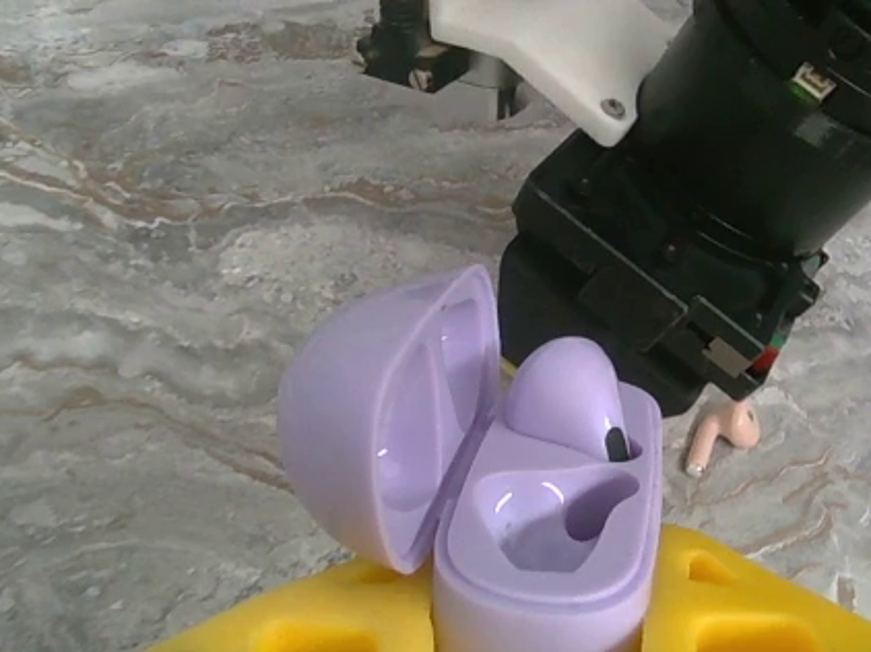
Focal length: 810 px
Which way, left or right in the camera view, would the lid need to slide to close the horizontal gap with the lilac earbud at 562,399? right
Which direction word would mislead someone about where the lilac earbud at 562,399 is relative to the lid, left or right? left
